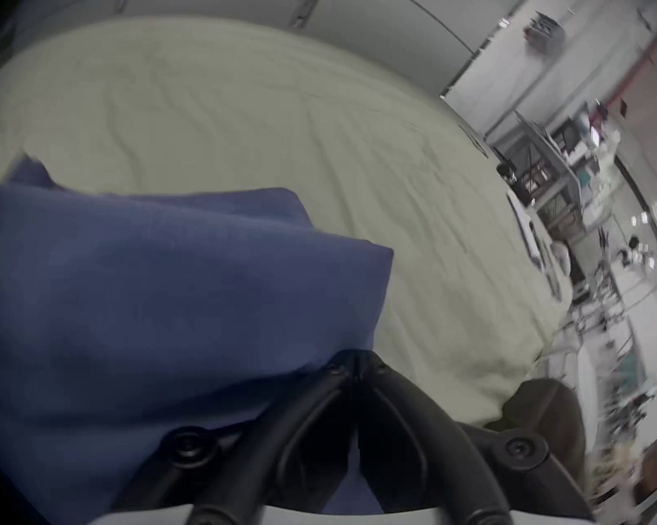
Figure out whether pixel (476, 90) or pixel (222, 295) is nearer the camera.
pixel (222, 295)
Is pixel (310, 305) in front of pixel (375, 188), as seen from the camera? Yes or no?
Yes.
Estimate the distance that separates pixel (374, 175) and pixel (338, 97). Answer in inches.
5.4
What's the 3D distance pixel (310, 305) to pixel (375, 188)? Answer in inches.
4.9
